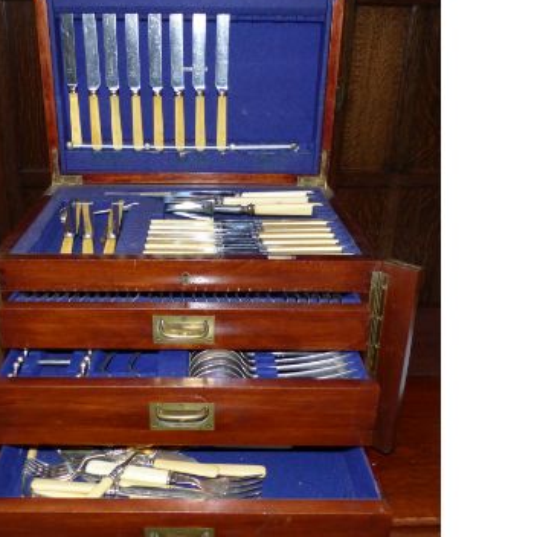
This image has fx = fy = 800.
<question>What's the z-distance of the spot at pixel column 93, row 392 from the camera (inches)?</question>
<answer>35.2</answer>
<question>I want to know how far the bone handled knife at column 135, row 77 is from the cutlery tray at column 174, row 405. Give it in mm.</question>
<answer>502</answer>
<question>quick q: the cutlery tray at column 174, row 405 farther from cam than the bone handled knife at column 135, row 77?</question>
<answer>No</answer>
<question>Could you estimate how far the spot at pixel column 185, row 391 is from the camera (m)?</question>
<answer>0.893</answer>
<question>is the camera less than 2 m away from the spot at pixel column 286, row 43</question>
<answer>Yes</answer>
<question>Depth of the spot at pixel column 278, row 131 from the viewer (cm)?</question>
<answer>119.5</answer>
